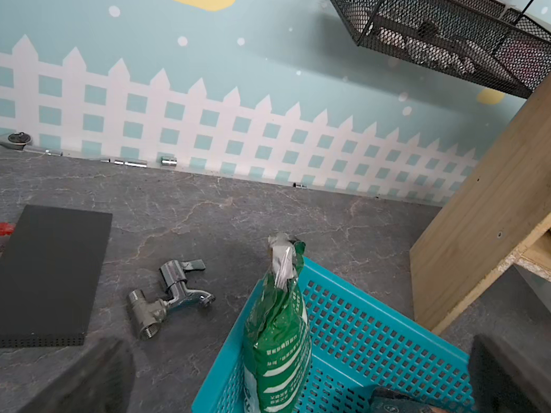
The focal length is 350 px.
What lateral correction lines the TCP up with the metal tap at (168, 296) (millimetres)? About 160 millimeters to the left, I think.
How far do the arm's fingertips sit from the black box at (42, 280) (millimetres)? approx 407 millimeters
How far ahead of your fingertips is the metal tap at (168, 296), counting only the way the gripper faces (millimetres)? Something like 266 millimeters.
